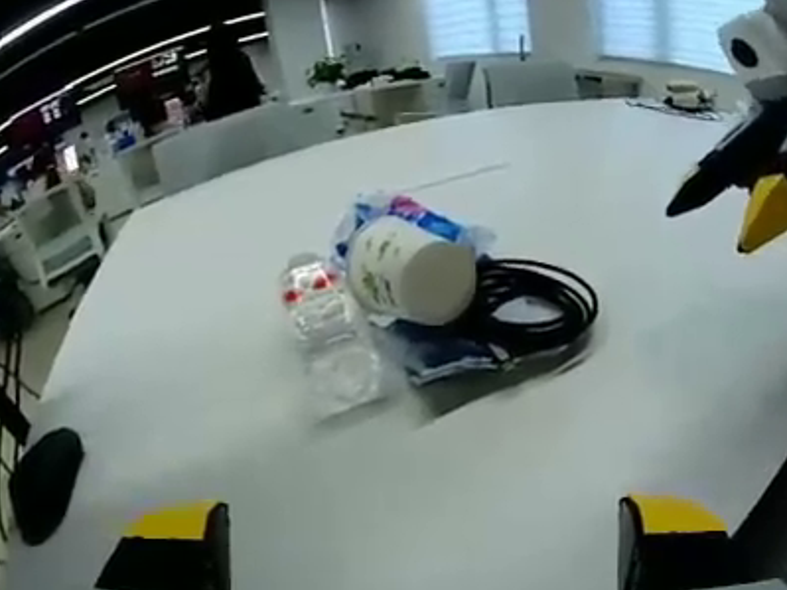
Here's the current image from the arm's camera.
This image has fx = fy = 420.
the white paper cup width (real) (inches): 2.2
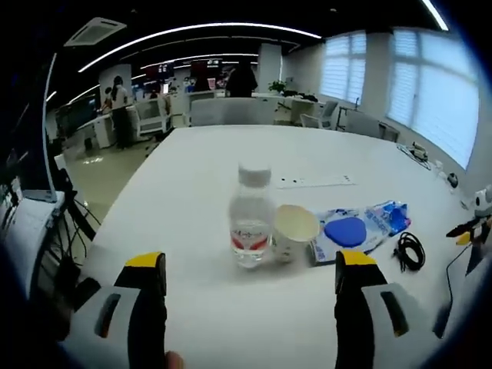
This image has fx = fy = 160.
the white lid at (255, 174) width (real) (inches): 1.2
